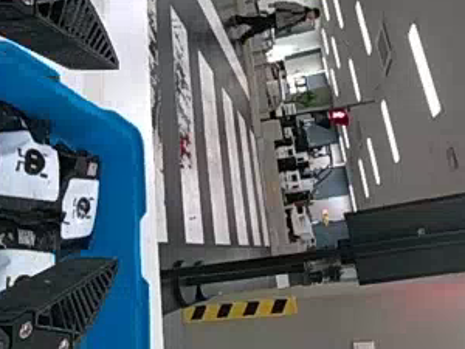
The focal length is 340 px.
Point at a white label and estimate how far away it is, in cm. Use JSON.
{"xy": [27, 176], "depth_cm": 29.7}
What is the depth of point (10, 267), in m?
0.274
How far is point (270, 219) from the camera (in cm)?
695.2
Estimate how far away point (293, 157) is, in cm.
855.6
